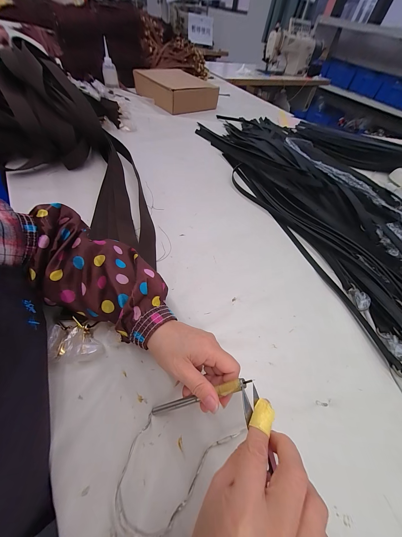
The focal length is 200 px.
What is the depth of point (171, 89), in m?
0.910
